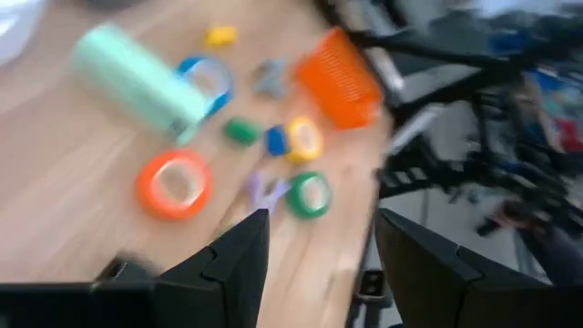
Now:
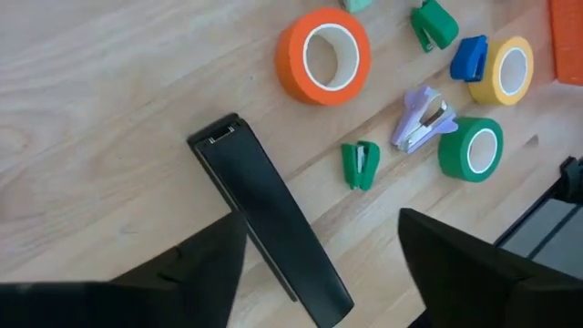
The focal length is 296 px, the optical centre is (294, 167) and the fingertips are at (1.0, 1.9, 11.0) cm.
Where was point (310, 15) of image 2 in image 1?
[152, 161]
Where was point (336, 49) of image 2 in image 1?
[181, 174]
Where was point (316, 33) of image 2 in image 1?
[162, 172]
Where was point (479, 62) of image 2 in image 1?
[284, 141]
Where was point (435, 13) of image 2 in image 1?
[241, 123]
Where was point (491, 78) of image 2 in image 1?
[296, 148]
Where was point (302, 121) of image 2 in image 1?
[177, 234]
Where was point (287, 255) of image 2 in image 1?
out of view
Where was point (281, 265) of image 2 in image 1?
out of view
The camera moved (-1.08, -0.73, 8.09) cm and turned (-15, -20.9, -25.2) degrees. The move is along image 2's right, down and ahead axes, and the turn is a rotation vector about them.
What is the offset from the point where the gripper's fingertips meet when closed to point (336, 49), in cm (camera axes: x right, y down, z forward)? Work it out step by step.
Same point in image 1: (181, 174)
Lens distortion: small
Without the rotation = (181, 174) rotated by (15, 20.9, 25.2) degrees = (313, 74)
Shift in y = 74 - 49 = 25 px
Pixels from centre = 74 - 167 = -93 px
Depth = (focal length * move down - pixels from centre * move ahead) / shift = (296 * (-0.73) - (-93) * 8.09) / 25 = (-216.08 - (-752.37)) / 25 = 536.29 / 25 = 21.5 cm
Right of the camera = (x - centre x) * depth / focal length = (336 - 294) * 21.5 / 296 = 3.1 cm
Down from the camera = (y - centre y) * depth / focal length = (49 - 167) * 21.5 / 296 = -8.6 cm
Offset = (right, down, depth) - fingertips = (3.1, -8.6, 21.5) - (1.0, 1.9, 11.0) = (2.1, -10.5, 10.5) cm
Would closing now pinch that exact spot? no
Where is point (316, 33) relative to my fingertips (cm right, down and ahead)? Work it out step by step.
Same point in image 1: (162, 172)
Lens distortion: small
Without the rotation = (162, 172) rotated by (15, 20.9, 25.2) degrees = (298, 65)
Shift in y = 65 - 33 = 32 px
Pixels from centre = 65 - 167 = -102 px
Depth = (focal length * move down - pixels from centre * move ahead) / shift = (296 * (-0.73) - (-102) * 8.09) / 32 = (-216.08 - (-825.18)) / 32 = 609.1 / 32 = 19.0 cm
Right of the camera = (x - centre x) * depth / focal length = (316 - 294) * 19.0 / 296 = 1.4 cm
Down from the camera = (y - centre y) * depth / focal length = (33 - 167) * 19.0 / 296 = -8.6 cm
Offset = (right, down, depth) - fingertips = (1.4, -8.6, 19.0) - (1.0, 1.9, 11.0) = (0.4, -10.5, 8.0) cm
Would closing now pinch that exact spot? no
